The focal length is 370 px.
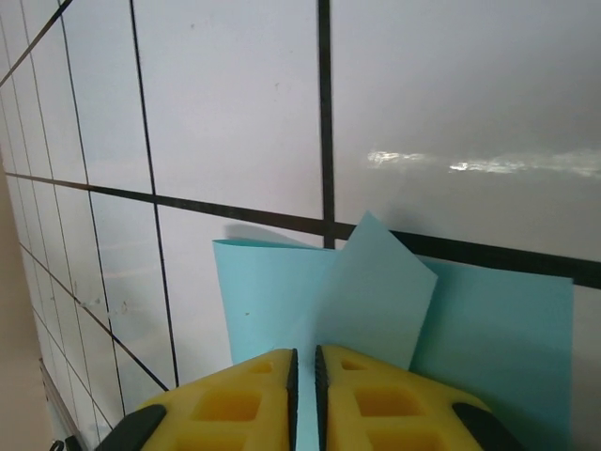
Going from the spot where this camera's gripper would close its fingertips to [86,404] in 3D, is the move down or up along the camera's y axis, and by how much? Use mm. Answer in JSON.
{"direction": "down", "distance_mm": 142}

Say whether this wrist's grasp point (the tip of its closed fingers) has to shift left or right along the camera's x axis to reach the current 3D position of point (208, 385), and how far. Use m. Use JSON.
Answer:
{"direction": "left", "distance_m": 0.020}

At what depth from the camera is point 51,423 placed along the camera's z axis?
63.9 cm

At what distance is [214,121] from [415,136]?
0.227 feet

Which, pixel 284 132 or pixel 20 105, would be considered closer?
pixel 284 132

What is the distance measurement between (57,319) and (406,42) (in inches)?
18.46

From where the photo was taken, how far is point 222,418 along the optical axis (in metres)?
0.069

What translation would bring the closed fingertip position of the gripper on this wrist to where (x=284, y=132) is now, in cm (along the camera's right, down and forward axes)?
(-0.6, -5.9, 0.1)

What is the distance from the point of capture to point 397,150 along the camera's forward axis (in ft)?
0.235

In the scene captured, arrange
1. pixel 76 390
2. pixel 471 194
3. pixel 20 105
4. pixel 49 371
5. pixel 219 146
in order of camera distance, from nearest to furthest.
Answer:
1. pixel 471 194
2. pixel 219 146
3. pixel 20 105
4. pixel 76 390
5. pixel 49 371

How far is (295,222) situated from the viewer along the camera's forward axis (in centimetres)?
9.7

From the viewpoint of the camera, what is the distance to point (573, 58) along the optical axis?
5.0 cm

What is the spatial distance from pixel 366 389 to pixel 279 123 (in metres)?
0.065

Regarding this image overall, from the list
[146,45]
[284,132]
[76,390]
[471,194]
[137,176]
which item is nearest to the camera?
[471,194]

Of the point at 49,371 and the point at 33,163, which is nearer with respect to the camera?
the point at 33,163

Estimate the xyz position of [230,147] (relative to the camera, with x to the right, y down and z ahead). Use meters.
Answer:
(-0.021, -0.025, 0.112)

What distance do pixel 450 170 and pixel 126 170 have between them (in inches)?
6.26

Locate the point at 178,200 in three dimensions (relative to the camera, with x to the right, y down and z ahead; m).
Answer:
(-0.047, -0.011, 0.142)

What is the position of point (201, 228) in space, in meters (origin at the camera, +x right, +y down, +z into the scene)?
(-0.036, 0.000, 0.134)

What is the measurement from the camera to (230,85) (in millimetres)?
106

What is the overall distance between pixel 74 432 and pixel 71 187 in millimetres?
375

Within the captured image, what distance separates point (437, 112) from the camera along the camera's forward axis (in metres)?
0.065

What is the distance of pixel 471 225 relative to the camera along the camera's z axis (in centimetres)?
6.4

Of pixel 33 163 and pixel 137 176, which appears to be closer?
pixel 137 176

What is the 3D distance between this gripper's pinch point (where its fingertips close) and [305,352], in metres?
0.007

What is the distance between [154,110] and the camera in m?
0.145
